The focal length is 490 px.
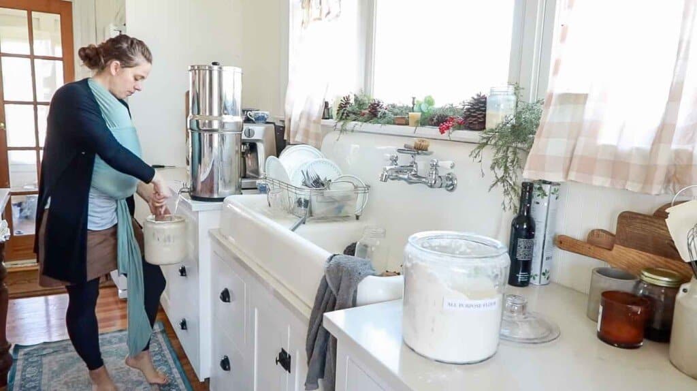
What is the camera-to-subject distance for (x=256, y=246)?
157cm

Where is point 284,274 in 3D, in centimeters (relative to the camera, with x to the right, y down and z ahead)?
(-18, 22, 137)

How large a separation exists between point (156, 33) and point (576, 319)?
114 inches

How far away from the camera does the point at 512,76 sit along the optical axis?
1.41 m

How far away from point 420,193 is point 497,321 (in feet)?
2.61

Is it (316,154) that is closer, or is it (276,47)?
(316,154)

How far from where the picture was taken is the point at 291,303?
1.26 meters

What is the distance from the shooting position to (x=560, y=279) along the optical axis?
1217 mm

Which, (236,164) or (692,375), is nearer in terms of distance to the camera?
(692,375)

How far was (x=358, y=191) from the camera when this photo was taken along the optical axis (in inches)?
71.6

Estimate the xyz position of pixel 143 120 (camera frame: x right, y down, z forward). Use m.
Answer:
(-1.27, -0.46, 3.07)

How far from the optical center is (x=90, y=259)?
1.87 m

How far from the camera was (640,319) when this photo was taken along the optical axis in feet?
2.85

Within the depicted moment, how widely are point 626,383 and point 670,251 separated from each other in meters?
0.35

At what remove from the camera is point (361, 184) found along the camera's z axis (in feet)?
6.05

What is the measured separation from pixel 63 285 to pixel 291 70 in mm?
1435

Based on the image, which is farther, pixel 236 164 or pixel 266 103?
pixel 266 103

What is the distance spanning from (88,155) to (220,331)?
816 millimetres

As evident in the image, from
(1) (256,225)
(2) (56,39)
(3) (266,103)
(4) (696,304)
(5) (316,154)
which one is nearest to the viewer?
(4) (696,304)

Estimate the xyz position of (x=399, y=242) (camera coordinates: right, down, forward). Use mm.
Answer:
(172, 160, 1673)

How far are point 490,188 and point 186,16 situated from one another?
2520 mm

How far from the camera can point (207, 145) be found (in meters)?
2.04

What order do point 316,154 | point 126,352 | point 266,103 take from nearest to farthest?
point 316,154
point 126,352
point 266,103
